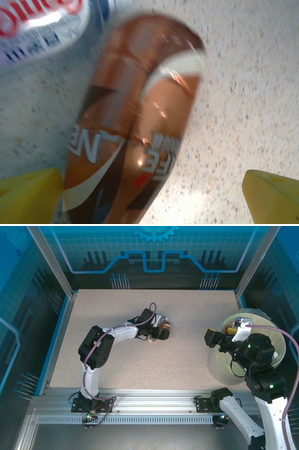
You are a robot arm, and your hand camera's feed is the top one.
**How far to the side of the end effector does the crushed brown-labelled bottle at (135, 126) lie?**
left by 0.7 centimeters

**In the end effector frame, what up/down move lines me up with the crushed brown-labelled bottle at (135, 126)?**
up by 3.4 centimeters

**If I'm looking through this camera, how far away is the crushed brown-labelled bottle at (135, 126)?**
7.4 centimeters

